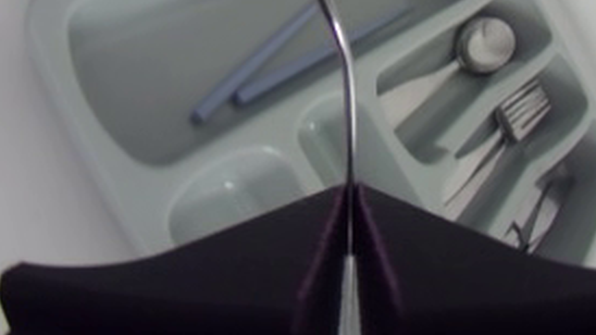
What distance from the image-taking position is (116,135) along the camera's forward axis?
202mm

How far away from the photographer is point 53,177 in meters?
0.184

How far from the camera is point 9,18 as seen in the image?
0.184 metres

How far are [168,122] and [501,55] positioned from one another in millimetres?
272

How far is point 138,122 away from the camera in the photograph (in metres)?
0.209

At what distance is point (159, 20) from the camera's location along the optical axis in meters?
0.222

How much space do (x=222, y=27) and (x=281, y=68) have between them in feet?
0.126

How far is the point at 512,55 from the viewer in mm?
373

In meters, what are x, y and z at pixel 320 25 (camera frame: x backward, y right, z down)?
(-0.288, 0.013, -0.085)

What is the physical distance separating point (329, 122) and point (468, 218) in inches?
5.05

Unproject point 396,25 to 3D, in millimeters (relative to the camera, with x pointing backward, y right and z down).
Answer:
(-328, 68, -98)

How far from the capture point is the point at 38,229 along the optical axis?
17.6 centimetres

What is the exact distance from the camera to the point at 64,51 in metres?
0.165

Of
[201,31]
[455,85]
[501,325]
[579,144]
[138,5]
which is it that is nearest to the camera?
[501,325]

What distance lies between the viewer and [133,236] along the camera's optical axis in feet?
0.550

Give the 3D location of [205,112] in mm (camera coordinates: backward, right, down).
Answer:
(-225, -43, -25)

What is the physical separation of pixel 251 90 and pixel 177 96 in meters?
0.038

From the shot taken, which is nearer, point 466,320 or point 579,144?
point 466,320

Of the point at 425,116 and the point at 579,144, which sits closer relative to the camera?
the point at 425,116

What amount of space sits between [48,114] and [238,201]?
9.1cm

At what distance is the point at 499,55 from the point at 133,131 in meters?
0.287

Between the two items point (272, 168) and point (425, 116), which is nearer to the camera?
point (272, 168)

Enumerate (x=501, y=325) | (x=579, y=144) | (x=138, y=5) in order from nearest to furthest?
(x=501, y=325) < (x=138, y=5) < (x=579, y=144)
